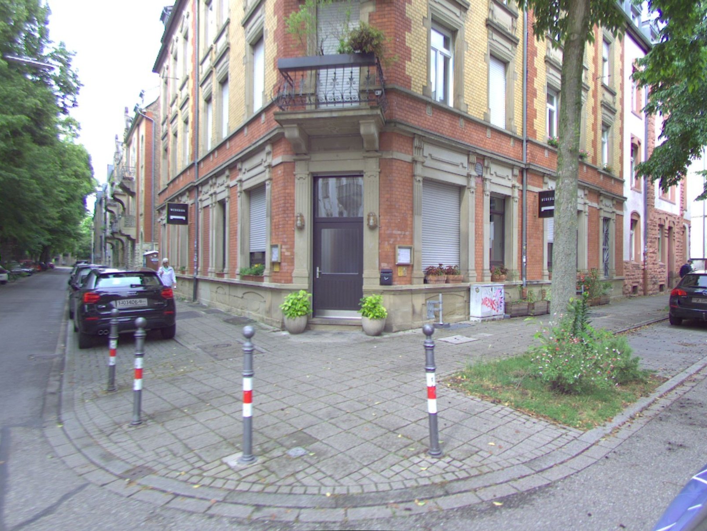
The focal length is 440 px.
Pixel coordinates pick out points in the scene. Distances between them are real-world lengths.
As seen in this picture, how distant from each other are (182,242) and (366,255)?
462 inches

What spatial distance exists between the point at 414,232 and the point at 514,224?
14.7ft

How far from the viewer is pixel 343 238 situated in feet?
50.6

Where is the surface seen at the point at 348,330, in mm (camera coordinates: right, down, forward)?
(-110, 1349, 9442)

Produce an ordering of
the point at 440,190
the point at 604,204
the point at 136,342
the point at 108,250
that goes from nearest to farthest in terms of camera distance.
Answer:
the point at 136,342 < the point at 440,190 < the point at 604,204 < the point at 108,250

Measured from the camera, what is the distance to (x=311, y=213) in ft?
32.2

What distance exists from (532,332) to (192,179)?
1311 cm

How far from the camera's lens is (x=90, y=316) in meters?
8.19

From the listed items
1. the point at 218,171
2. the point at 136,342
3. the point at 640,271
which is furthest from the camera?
the point at 640,271

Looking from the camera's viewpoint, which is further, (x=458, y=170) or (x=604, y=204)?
(x=604, y=204)

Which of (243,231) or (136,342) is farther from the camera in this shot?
(243,231)

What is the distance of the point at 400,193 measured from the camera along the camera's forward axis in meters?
9.49

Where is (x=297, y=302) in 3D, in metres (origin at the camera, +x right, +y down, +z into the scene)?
(-1.17, 0.75, 9.19)

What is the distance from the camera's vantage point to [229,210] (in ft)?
43.1

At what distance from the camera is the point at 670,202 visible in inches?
927

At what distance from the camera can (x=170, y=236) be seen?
20.3 meters

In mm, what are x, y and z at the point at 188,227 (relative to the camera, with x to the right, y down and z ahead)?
(-6494, -1439, 17179)

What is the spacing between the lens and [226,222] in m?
13.3

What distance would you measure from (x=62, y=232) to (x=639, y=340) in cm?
7110

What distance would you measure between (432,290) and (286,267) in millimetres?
3410

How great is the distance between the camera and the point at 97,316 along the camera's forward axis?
8252 mm

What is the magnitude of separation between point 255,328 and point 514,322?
20.5 feet

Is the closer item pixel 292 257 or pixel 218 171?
pixel 292 257
